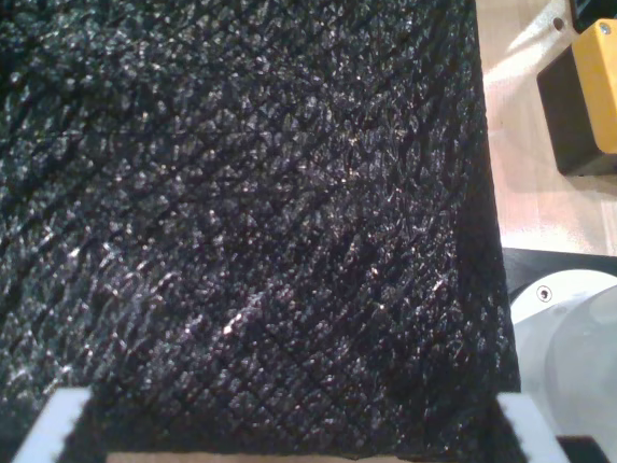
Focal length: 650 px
Camera-to-yellow-and-black box near (598, 99) range?
Somewhere near 35.1 cm.
what depth is the spot at (386, 82) at
Approximately 27.0 cm.
Find the depth of the mat near (234, 184).
Estimated at 22.8 cm.
